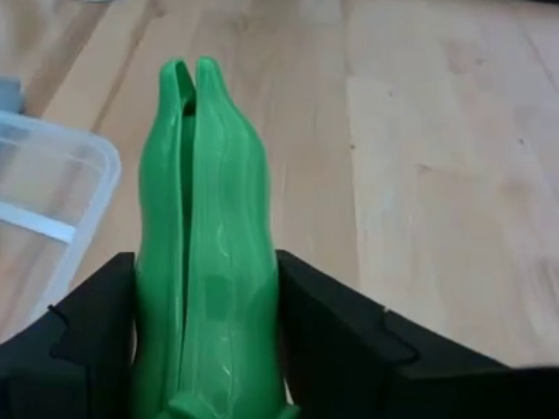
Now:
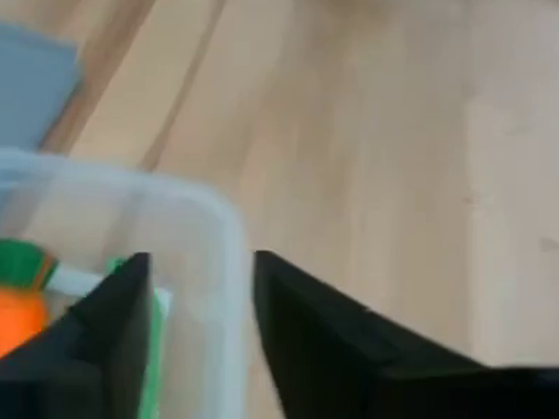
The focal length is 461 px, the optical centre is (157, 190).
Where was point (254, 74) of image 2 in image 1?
hidden
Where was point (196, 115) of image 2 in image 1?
[117, 117]
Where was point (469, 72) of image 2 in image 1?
[348, 58]
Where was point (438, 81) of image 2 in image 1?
[321, 68]
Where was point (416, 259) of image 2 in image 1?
[307, 193]
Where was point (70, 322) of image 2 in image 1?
on the gripper
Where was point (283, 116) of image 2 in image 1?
hidden
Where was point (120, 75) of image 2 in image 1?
[57, 98]
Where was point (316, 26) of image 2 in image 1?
[216, 44]
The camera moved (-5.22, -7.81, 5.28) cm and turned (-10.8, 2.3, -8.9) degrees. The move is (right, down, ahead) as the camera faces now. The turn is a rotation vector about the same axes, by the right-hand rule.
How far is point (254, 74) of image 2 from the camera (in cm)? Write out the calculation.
Match in image 1: hidden, so can't triangulate
Estimated depth ≈ 29.6 cm
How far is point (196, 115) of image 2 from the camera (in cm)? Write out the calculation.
Match in image 1: (117, 117)
Lens distortion: small
Without the rotation = (117, 117) rotated by (10.8, -2.3, 8.9) degrees = (115, 17)
Disparity in y = 17 - 115 = -98 px
Pixels from centre = 17 - 190 = -173 px
Depth = (focal length × move down - pixels from centre × move ahead) / disparity = (461 × (-7.81) - (-173) × 5.28) / (-98) = (-3600.41 - (-913.44)) / (-98) = -2686.97 / (-98) = 27.4 cm
